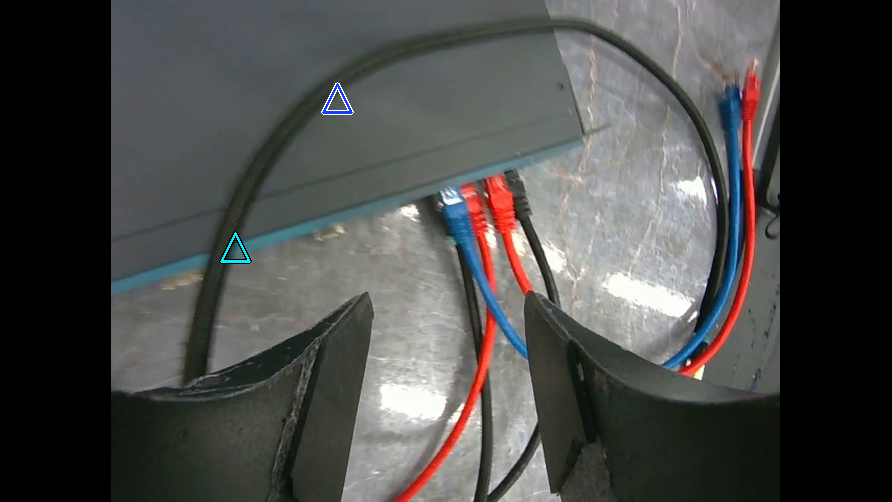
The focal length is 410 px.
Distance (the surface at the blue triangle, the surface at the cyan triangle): 8.3 centimeters.
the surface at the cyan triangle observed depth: 18.1 centimeters.
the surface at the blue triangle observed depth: 19.3 centimeters.
